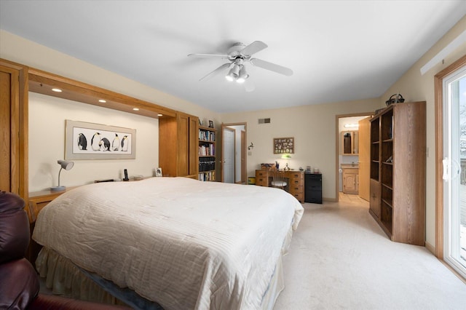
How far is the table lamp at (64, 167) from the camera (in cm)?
215.6
